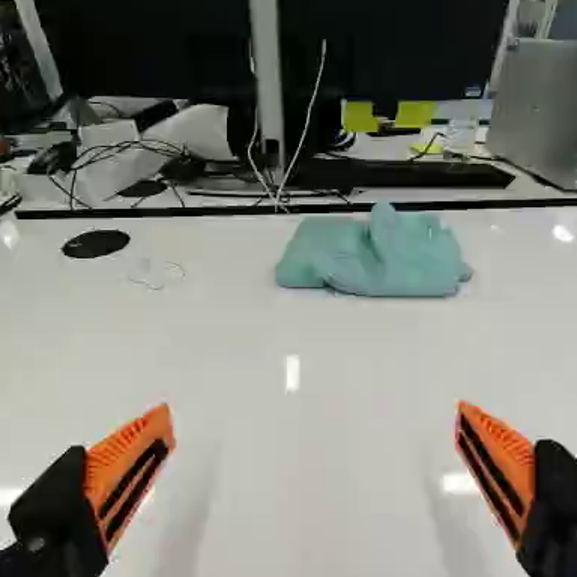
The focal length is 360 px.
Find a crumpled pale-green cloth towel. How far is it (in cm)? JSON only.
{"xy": [376, 257], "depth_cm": 45.4}
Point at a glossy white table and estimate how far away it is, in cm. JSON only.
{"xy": [284, 561], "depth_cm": 19.6}
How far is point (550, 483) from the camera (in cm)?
11.5
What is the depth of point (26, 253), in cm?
49.5
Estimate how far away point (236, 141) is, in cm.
74.2
